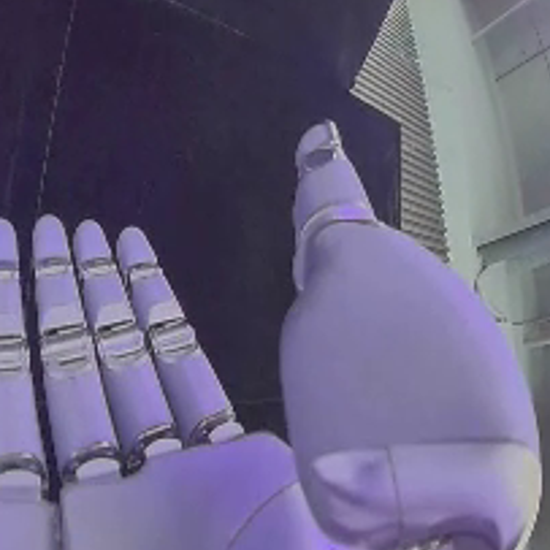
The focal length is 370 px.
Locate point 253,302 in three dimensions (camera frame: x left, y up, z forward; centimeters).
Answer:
(5.2, -5.3, 88.7)

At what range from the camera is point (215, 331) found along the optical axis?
847 millimetres

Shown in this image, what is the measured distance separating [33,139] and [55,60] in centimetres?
16.7

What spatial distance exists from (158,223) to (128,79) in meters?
0.292

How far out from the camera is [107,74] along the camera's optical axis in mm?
745

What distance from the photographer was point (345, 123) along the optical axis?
1.165m

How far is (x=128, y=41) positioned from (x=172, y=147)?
0.249 m

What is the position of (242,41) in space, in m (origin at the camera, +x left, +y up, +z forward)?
(0.091, 0.545, 0.978)

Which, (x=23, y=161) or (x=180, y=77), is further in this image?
(x=180, y=77)

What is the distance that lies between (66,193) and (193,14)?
1.768 feet

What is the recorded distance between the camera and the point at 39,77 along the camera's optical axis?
661mm

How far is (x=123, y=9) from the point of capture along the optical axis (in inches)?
30.57

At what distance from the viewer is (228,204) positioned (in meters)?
0.899

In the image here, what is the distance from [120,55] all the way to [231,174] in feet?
1.214

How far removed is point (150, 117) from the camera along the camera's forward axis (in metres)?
0.801

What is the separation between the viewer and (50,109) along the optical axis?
0.673 meters

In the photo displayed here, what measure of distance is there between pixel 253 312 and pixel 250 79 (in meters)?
0.529

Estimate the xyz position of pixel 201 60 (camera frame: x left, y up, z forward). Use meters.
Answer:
(0.194, 0.457, 0.895)

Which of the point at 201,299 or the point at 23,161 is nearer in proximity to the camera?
the point at 23,161

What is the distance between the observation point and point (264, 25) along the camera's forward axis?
990 mm
